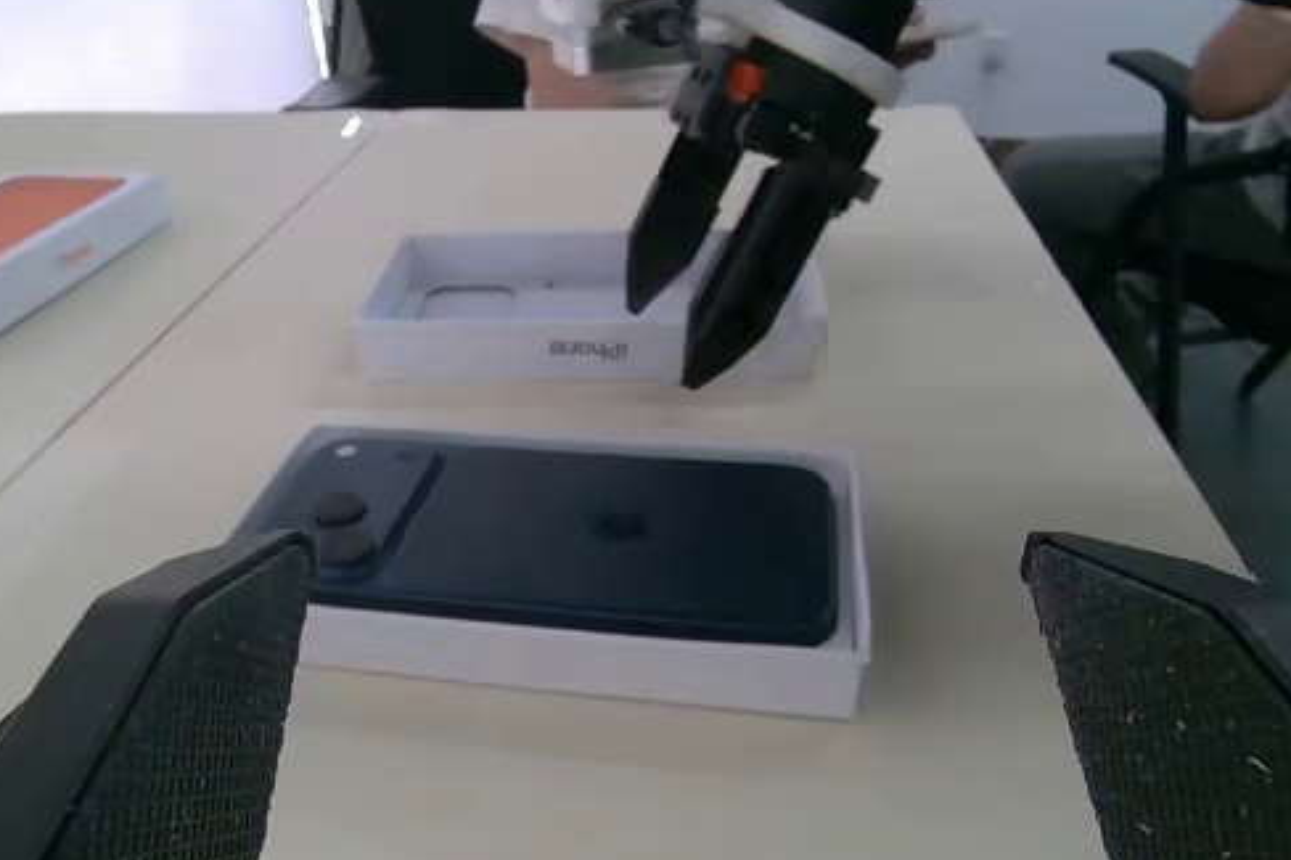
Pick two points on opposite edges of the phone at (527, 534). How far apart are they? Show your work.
True span ≈ 16.5 cm
Edge pixels: (248, 511), (836, 560)
Span in the image = sqrt((836 - 248)^2 + (560 - 511)^2) = 590 px
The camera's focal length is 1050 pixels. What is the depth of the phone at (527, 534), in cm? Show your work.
Distance from the camera = focal length * true span / span in the image = 1050 * 16.5 / 590 = 29.4 cm
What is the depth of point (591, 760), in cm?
24.5
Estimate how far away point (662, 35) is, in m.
0.317
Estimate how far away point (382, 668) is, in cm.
27.3
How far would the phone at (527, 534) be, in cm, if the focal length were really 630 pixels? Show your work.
Distance from the camera = focal length * true span / span in the image = 630 * 16.5 / 590 = 17.6 cm
